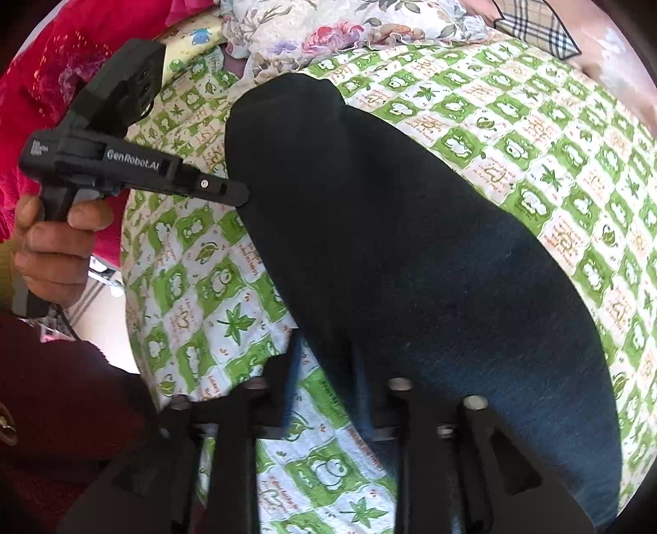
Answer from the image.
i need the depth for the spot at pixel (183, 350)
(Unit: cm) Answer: 18.0 centimetres
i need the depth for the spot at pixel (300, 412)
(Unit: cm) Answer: 14.0 centimetres
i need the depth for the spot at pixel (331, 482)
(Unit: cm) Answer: 11.8 centimetres
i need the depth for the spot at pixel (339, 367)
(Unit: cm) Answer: 13.2 centimetres
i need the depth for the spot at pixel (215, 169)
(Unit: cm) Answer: 25.0 centimetres
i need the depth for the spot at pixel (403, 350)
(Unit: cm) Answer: 12.0 centimetres
